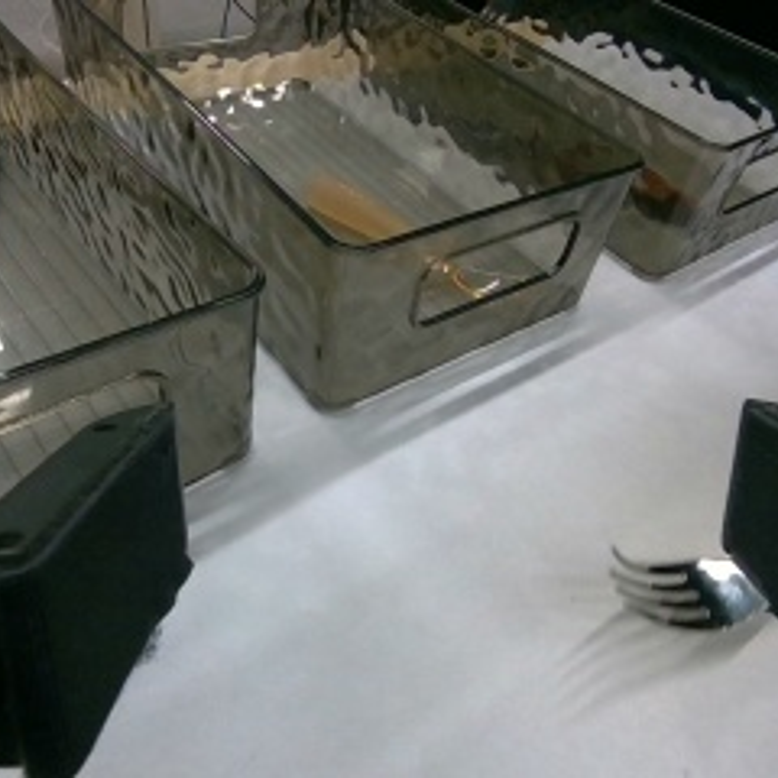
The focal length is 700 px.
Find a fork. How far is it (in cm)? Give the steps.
Location: (695, 591)
Edges: (684, 627), (691, 563)
Size in the image = sqrt((691 - 684)^2 + (627 - 563)^2) = 64 px
Actual size ≈ 2.1 cm
Distance from the camera = focal length * actual size / size in the image = 700 * 2.1 / 64 = 23.0 cm
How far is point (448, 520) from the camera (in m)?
0.240
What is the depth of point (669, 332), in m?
0.335
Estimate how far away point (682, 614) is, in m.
0.224
